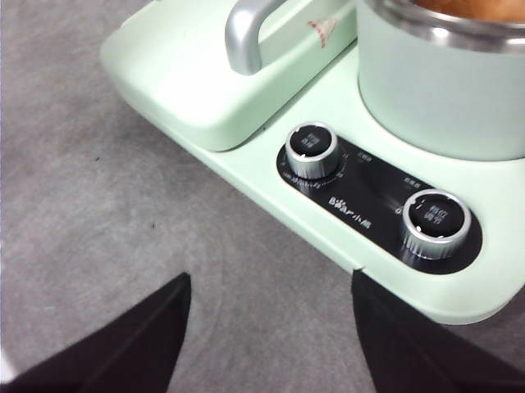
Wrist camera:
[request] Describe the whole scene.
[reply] A pale green appliance with a black control panel and two silver-rimmed dials sits on a mottled grey surface. A round pot with a metal rim stands on its right side, and a pale green piece with a handle is on its left. Two dark, blurry gripper fingers reach in from the bottom edge.
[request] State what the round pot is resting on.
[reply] The pot is resting on the pale green appliance, next to its black control panel.
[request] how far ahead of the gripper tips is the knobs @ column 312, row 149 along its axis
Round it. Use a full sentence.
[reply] The gripper's remaining advance to be level with the knobs @ column 312, row 149 is 12 cm.
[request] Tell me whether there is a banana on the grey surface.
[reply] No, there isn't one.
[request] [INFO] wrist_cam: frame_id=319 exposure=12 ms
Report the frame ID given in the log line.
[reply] The frame ID is 319.
